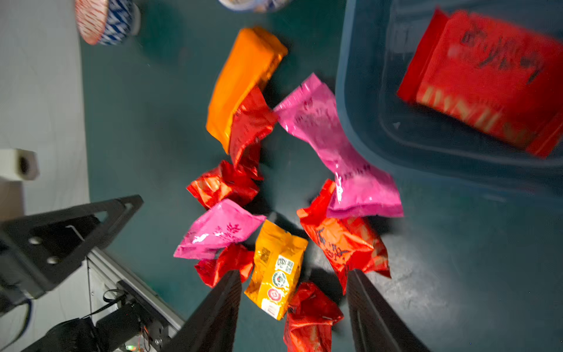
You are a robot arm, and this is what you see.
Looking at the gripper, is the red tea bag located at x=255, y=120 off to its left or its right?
Left.
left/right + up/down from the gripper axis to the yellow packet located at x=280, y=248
0.2 in to the left / 2.8 in down.
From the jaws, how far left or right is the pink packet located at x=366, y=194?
2.4 in to the right.
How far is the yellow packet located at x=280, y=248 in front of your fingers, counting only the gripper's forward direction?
Approximately 3.5 in.
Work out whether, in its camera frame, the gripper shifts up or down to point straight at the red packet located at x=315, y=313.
Down.
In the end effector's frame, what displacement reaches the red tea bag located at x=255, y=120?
1.2 in to the left / 1.8 in up / 5.2 in forward.
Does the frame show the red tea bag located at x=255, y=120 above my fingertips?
Yes.
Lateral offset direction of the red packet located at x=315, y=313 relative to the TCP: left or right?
Right.
